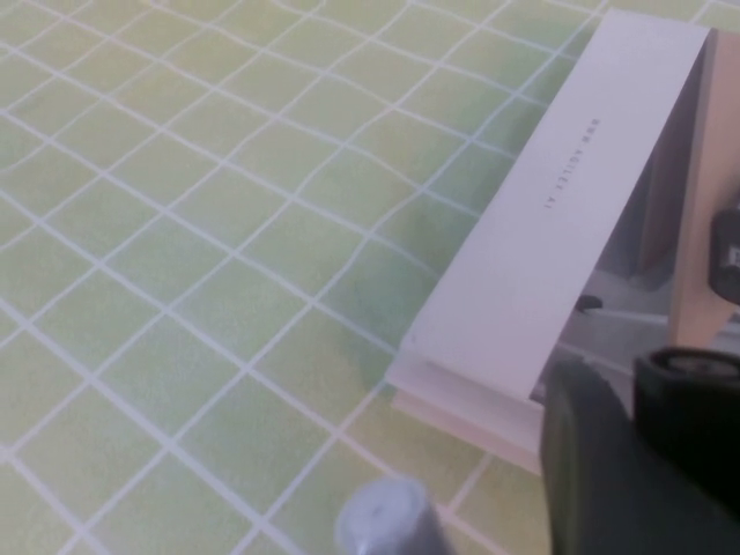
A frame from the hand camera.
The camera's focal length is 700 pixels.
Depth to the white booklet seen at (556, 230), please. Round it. 25 cm.
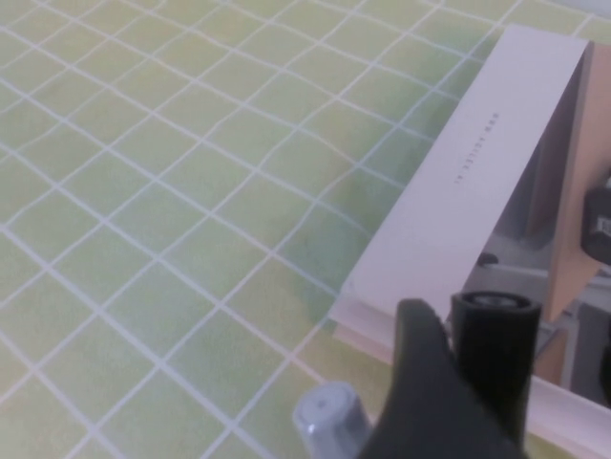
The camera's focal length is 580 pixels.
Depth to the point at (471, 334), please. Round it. 11 cm.
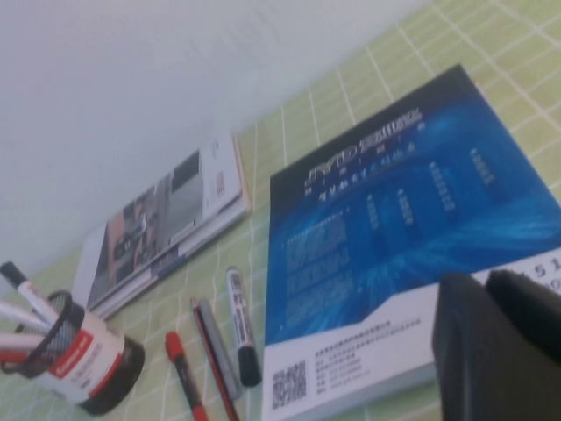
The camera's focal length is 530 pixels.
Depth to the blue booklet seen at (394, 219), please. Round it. 38 cm.
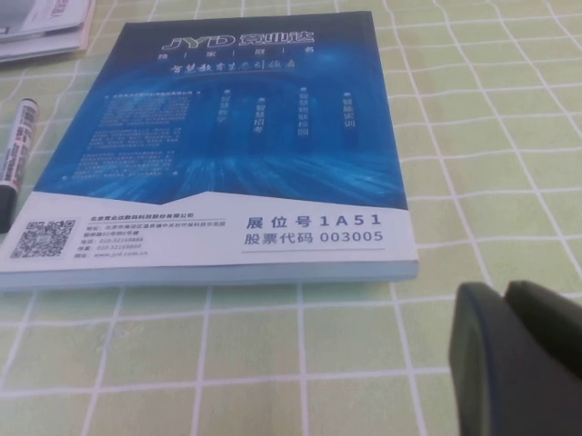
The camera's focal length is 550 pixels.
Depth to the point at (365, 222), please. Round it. 28 cm.
